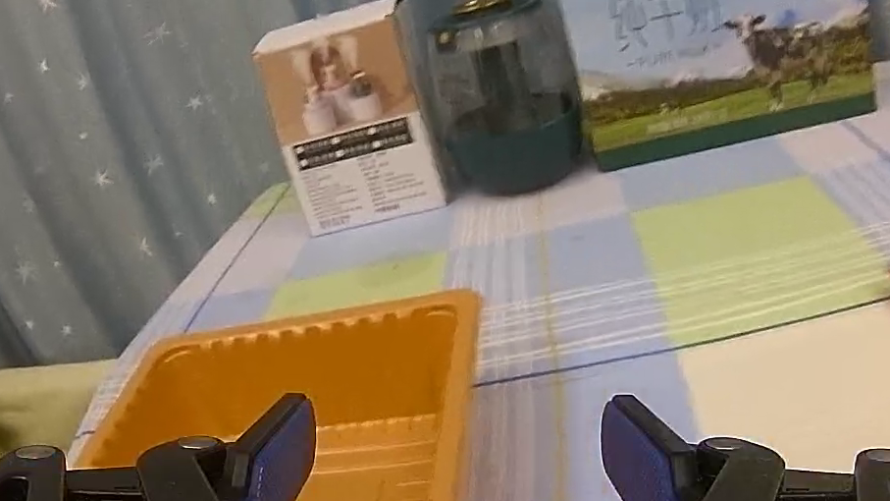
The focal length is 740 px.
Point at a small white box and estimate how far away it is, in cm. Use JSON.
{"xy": [338, 75], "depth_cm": 62.5}
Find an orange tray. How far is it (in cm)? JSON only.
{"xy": [381, 371], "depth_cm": 41.1}
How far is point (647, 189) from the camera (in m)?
0.589
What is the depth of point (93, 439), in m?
0.356
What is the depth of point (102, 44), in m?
0.864
